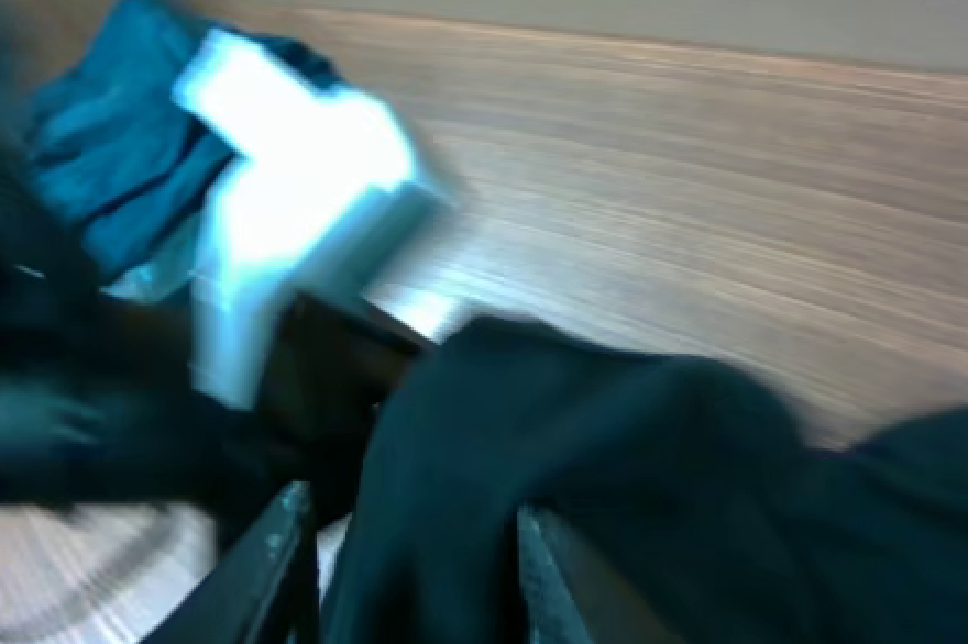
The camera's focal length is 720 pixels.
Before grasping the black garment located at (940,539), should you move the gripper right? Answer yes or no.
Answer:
yes
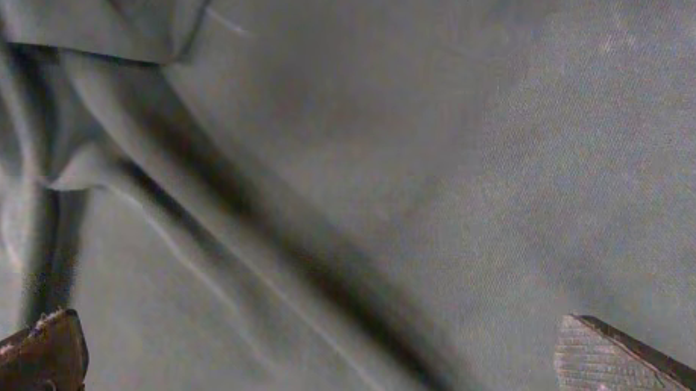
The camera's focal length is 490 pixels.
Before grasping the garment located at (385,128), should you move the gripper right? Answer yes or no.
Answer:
yes
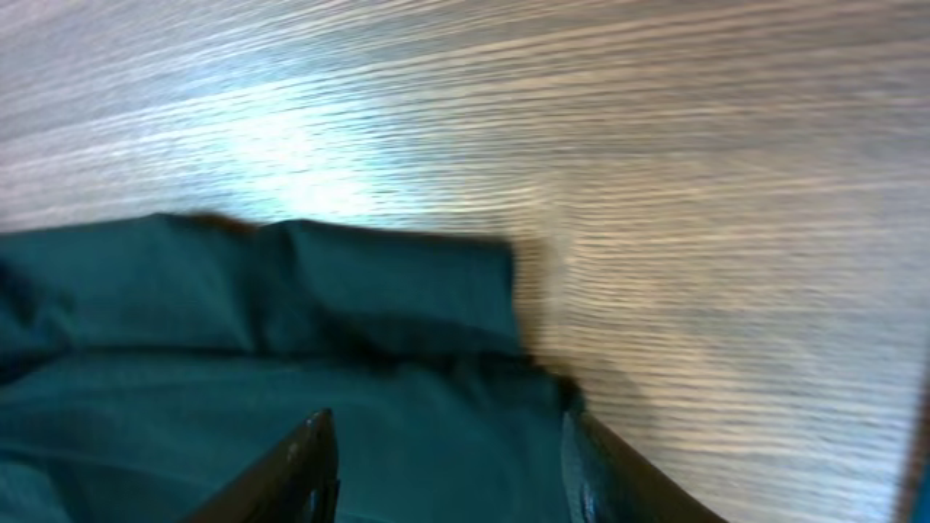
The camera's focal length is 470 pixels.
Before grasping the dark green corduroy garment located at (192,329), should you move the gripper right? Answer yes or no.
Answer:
no
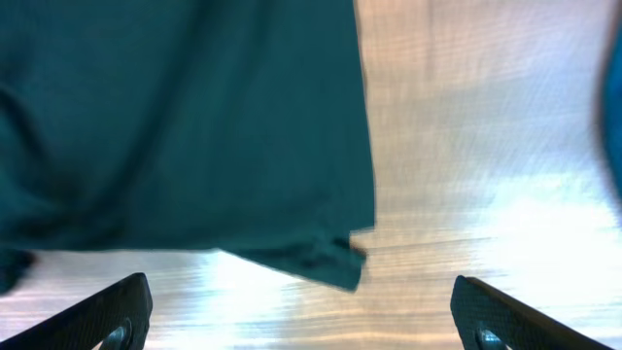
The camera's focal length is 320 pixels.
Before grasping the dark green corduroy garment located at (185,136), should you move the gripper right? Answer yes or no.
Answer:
no
